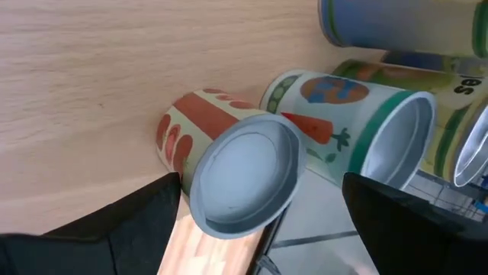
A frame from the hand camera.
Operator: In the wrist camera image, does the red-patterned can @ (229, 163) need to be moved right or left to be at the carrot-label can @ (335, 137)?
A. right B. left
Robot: A
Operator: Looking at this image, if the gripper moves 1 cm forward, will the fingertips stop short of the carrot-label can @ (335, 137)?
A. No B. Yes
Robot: B
